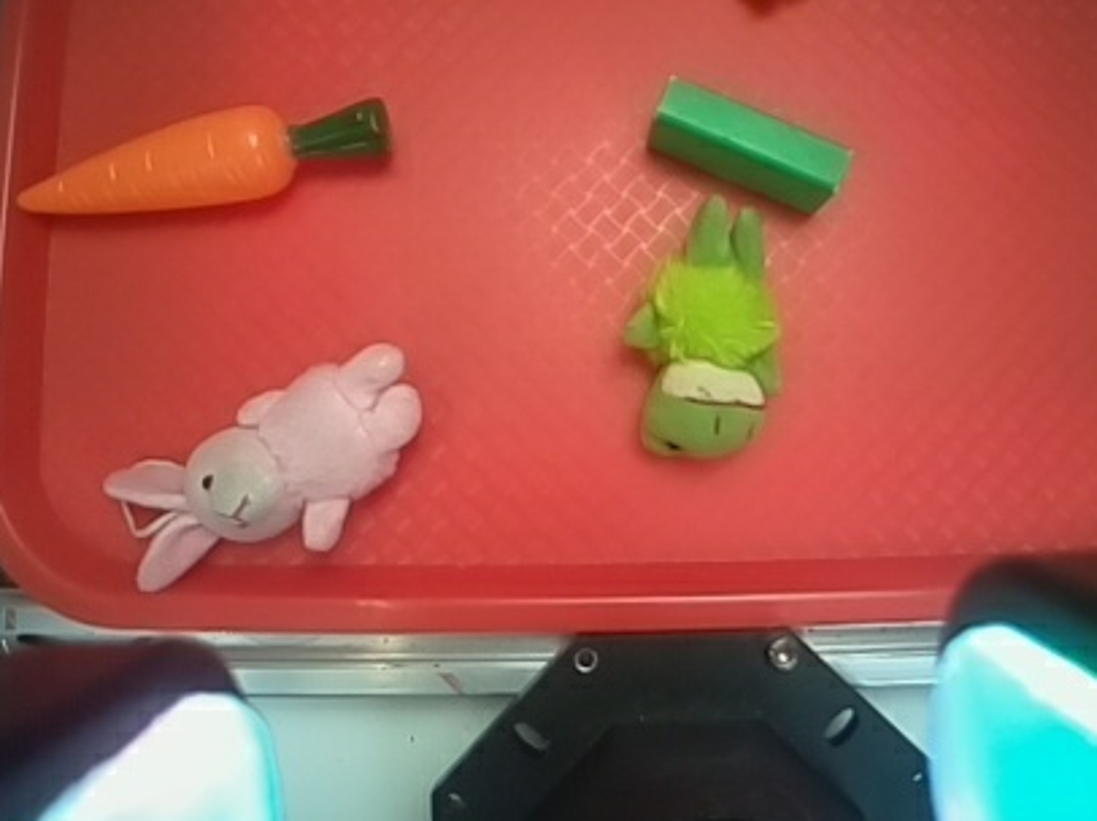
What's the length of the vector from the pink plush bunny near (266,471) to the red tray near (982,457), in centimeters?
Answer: Approximately 22.2 cm.
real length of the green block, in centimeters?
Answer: Approximately 6.1 cm.
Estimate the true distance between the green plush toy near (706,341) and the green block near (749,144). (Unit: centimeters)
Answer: Approximately 6.6 cm.
